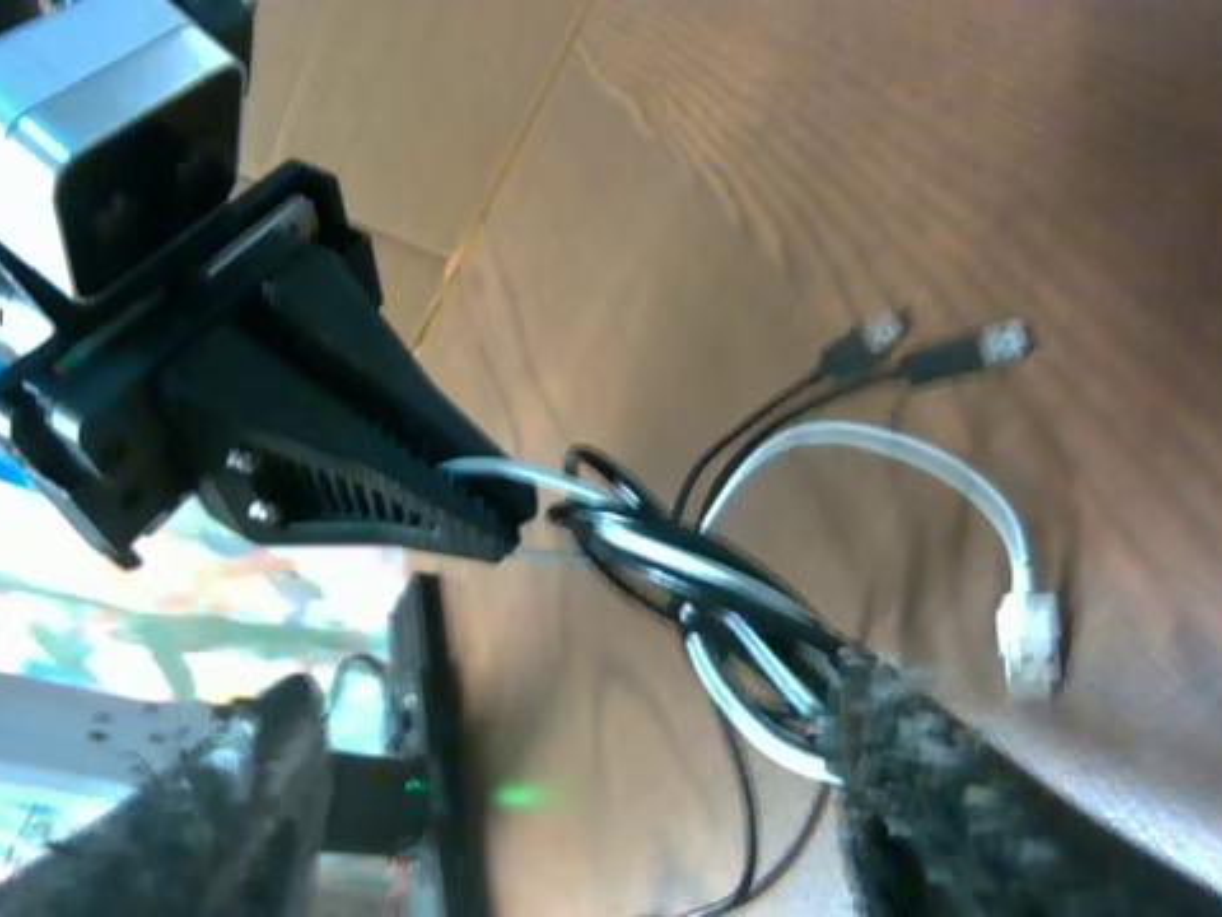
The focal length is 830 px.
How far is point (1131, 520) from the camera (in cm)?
23.6
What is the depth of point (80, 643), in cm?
119.1
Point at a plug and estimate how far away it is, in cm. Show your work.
Position in the image: (1027, 615)
Endpoints: (1028, 592), (1028, 696)
Size in pixels = 696 - 592 = 104 px
Real size: about 3.1 cm
Distance from the camera = focal length * real size / size in pixels = 830 * 3.1 / 104 = 24.7 cm
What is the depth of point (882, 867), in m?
0.082
